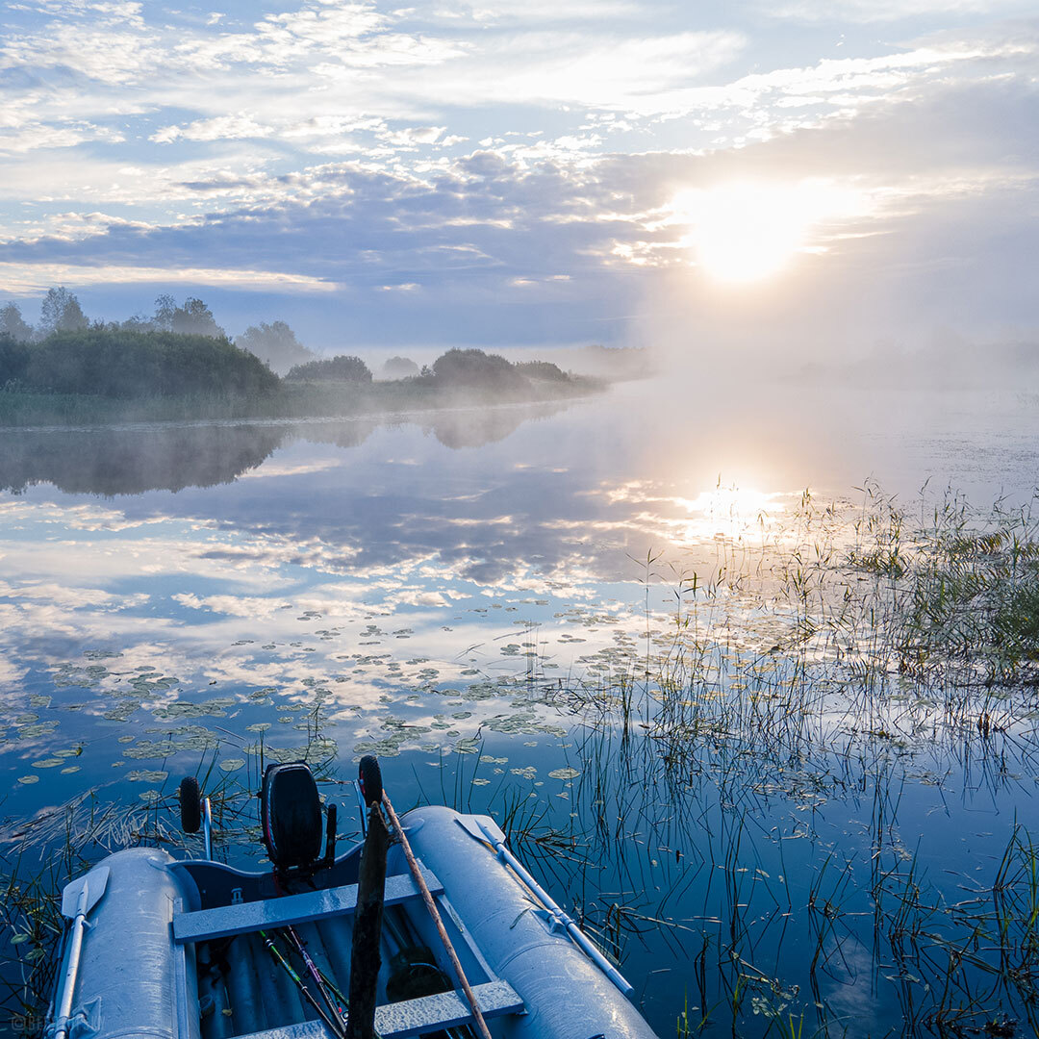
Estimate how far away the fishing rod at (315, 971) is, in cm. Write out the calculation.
Endpoints: (290, 925), (345, 1027)
Actual span: about 40.1 cm
Span in the image = sqrt((345 - 290)^2 + (1027 - 925)^2) = 116 px
Focal length: about 870 px
Depth = focal length * actual span / span in the image = 870 * 40.1 / 116 = 300.8 cm
